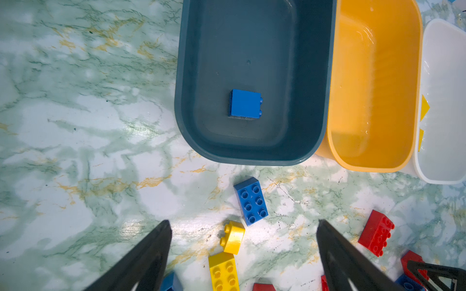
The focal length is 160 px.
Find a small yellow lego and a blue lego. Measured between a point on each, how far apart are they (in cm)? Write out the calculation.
Small yellow lego: at (230, 243), depth ~ 21.0 cm
Blue lego: at (248, 189), depth ~ 21.3 cm
Gap in the image plane ~ 6.8 cm
Depth gap = 21.3 - 21.0 = 0.3 cm
Total distance = sqrt(gap in the image plane**2 + depth gap**2) = sqrt(6.8**2 + 0.3**2) = 6.8 cm
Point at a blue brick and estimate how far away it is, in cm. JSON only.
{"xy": [403, 281], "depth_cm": 32.6}
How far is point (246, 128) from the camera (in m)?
0.228
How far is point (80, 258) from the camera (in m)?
0.176
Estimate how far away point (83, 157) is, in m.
0.176
